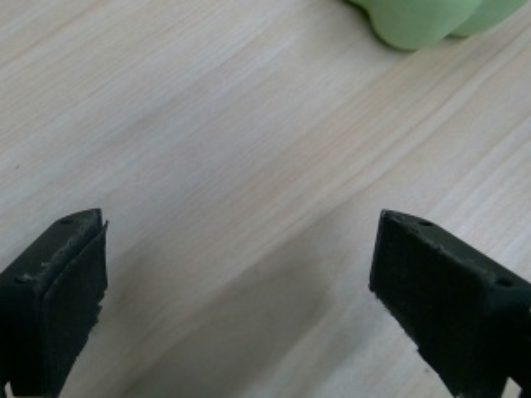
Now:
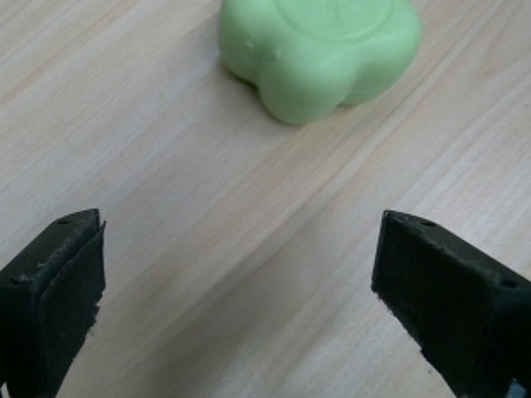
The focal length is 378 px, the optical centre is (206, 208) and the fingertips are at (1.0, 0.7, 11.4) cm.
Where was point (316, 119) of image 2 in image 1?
[429, 44]
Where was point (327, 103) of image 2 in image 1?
[448, 23]
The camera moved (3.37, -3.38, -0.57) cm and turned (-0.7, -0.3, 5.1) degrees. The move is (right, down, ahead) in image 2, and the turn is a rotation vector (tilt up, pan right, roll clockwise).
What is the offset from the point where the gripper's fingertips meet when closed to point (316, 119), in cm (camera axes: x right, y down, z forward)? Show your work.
Same point in image 1: (429, 44)
Lens distortion: small
With the camera's turn undone = (429, 44) rotated by (0.7, 0.3, -5.1) degrees = (417, 18)
Shift in x = 417 - 316 = 101 px
Pixels from centre = 417 - 206 = 211 px
Depth = (focal length * move right - pixels from centre * move ahead) / shift = (378 * 3.37 - 211 * (-0.57)) / 101 = (1273.86 - (-120.27)) / 101 = 1394.13 / 101 = 13.8 cm
Right of the camera = (x - centre x) * depth / focal length = (316 - 206) * 13.8 / 378 = 4.0 cm
Down from the camera = (y - centre y) * depth / focal length = (119 - 208) * 13.8 / 378 = -3.2 cm
From the fingertips = (right, down, depth) - fingertips = (4.0, -3.2, 13.8) - (1.0, 0.7, 11.4) = (3.0, -3.9, 2.4) cm
Would the fingertips close on that exact spot? no
